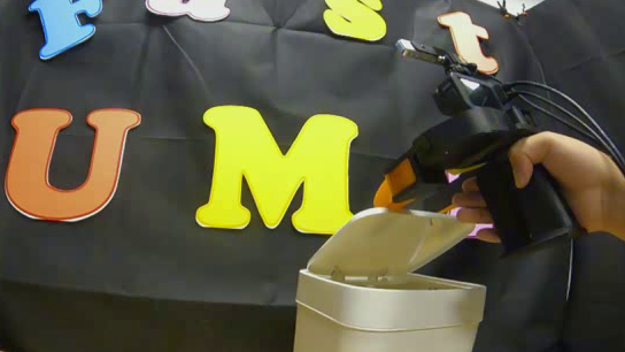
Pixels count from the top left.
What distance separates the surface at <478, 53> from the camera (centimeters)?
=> 94.5
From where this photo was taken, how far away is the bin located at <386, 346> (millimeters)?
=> 280
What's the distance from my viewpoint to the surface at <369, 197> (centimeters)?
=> 74.7
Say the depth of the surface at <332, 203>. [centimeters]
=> 71.9
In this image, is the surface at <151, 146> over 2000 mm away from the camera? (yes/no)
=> No
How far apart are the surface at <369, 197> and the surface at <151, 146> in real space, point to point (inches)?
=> 17.5
